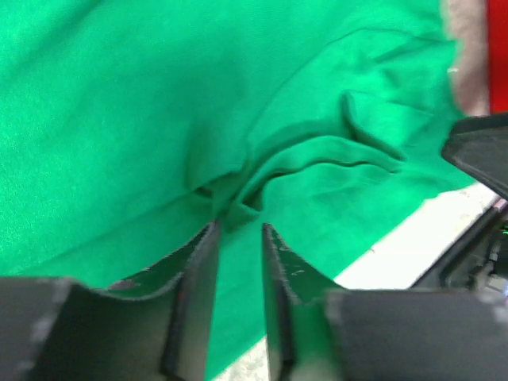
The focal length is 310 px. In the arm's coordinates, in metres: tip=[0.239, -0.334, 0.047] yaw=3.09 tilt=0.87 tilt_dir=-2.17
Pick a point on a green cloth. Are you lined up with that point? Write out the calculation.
Green cloth: at (157, 117)
Where the gripper would land if lowered vertically: (219, 218)
Error right in the picture ≈ -0.033 m
Error up in the picture ≈ 0.052 m
Picture right, in the arm's axes = (cos(yaw), sin(yaw)) = (cos(3.09), sin(3.09)) = (-0.999, 0.052)
Picture up, in the arm's axes = (-sin(yaw), cos(yaw)) = (-0.052, -0.999)
Move = error right × picture right + error up × picture up = -0.033 × (-0.999, 0.052) + 0.052 × (-0.052, -0.999) = (0.030, -0.054) m
New position = tip + move = (0.239, -0.334) + (0.030, -0.054) = (0.269, -0.388) m
Distance to move = √(0.030² + (-0.054)²) = 0.062 m
Lined up (within 0.02 m)? 0.062 ≥ 0.02, so no
